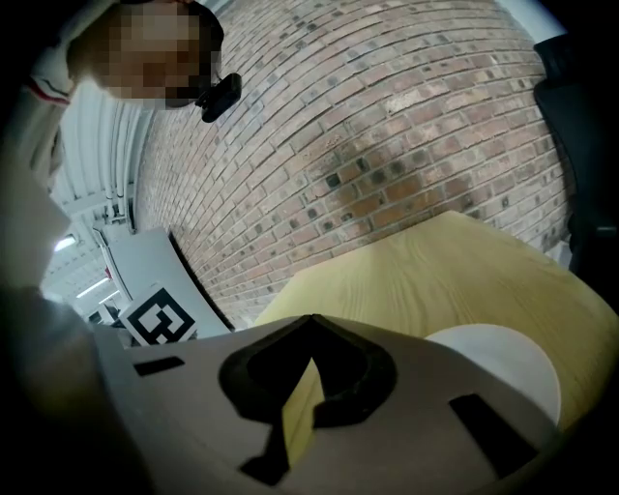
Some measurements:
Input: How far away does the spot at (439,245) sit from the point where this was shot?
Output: 24.9cm
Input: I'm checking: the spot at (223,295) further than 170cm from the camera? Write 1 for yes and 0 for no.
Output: 0
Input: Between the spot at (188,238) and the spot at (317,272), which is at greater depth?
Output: the spot at (188,238)
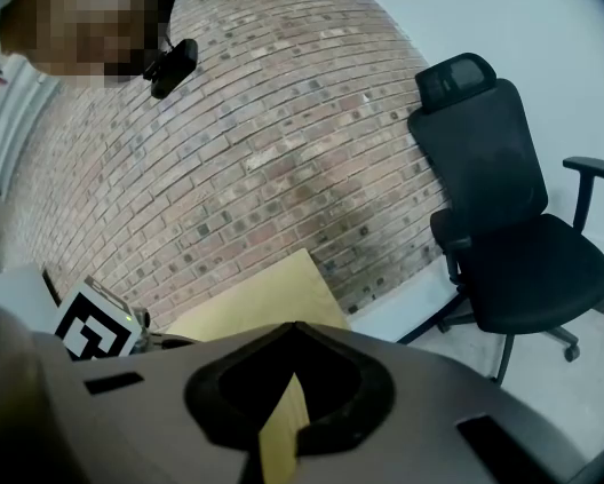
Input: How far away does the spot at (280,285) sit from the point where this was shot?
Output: 42.9cm
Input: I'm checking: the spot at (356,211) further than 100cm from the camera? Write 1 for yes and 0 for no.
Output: 0
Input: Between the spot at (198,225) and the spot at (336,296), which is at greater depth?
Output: the spot at (336,296)
